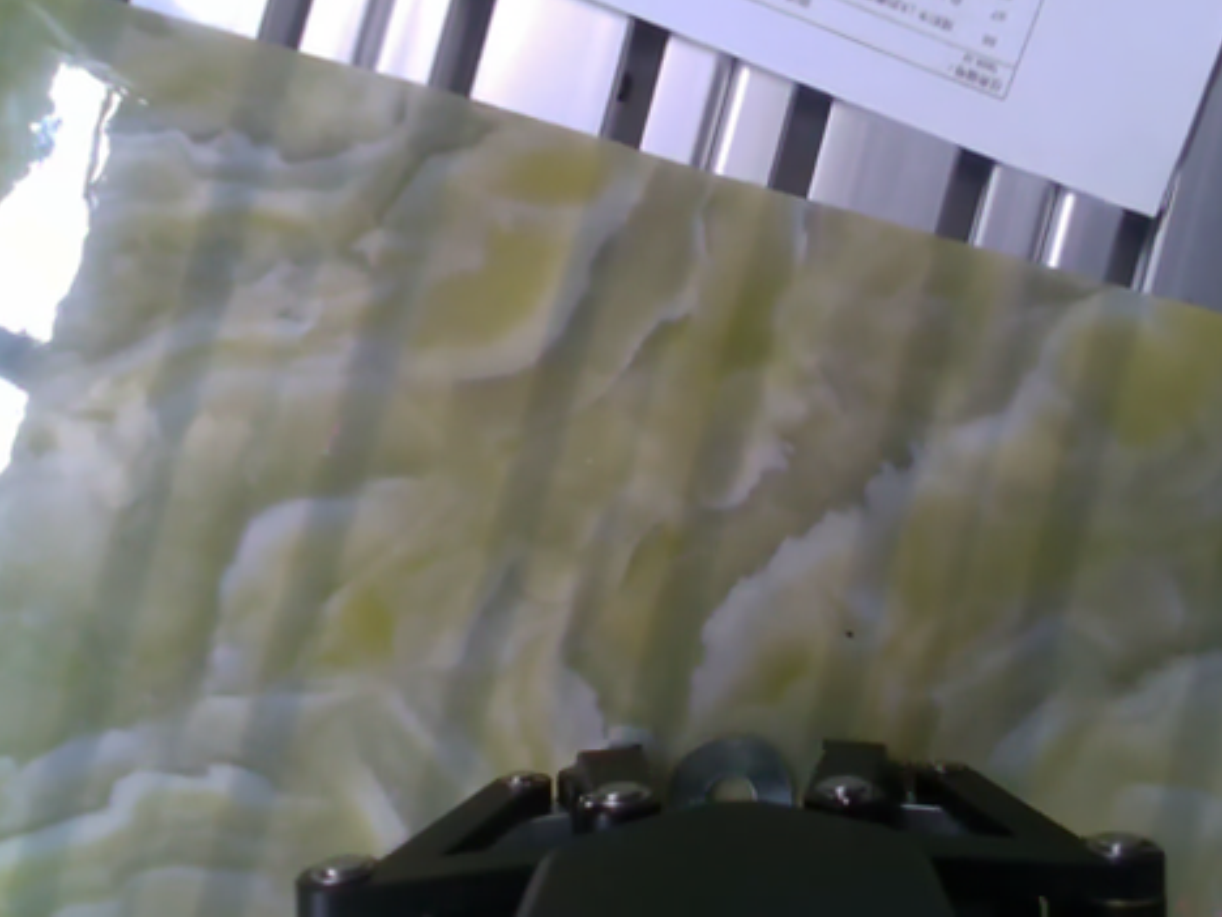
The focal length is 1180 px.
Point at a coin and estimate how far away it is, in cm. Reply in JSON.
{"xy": [735, 764], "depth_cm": 26.1}
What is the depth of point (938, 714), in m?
0.262
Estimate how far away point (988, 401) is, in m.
0.266
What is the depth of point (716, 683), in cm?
26.1
